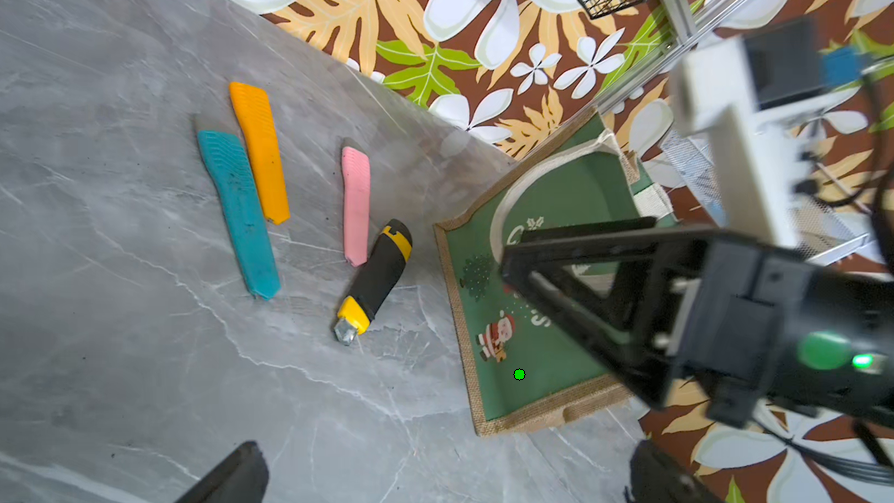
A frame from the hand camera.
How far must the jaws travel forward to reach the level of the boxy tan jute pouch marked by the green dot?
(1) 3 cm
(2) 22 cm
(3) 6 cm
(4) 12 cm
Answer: (2) 22 cm
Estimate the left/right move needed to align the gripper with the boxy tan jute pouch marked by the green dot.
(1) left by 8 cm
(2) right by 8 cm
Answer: (2) right by 8 cm
